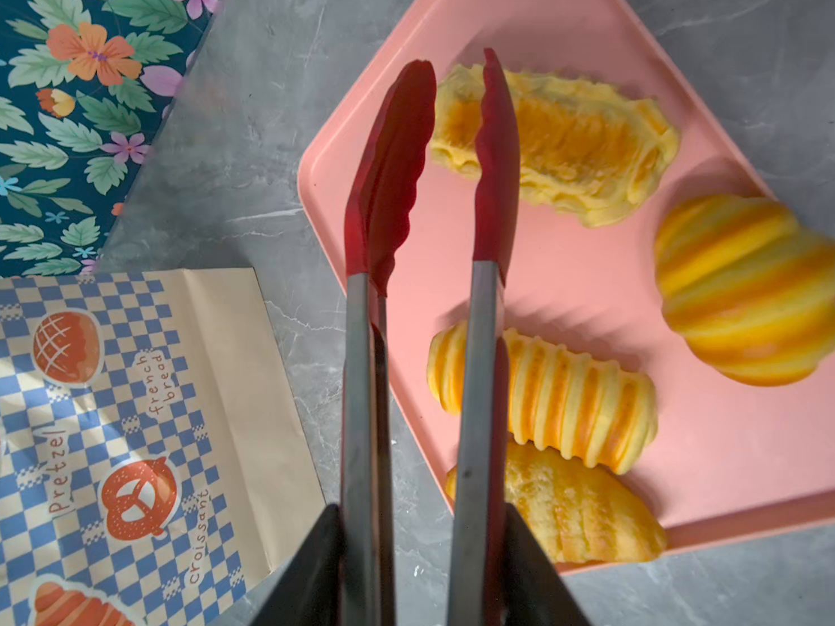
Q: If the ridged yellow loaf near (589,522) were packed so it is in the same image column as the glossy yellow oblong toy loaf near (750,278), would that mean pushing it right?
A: yes
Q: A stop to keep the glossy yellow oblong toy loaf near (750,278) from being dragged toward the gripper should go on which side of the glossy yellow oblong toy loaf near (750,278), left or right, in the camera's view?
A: left
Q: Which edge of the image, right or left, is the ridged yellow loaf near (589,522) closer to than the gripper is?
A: right
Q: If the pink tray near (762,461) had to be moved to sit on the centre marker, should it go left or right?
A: left
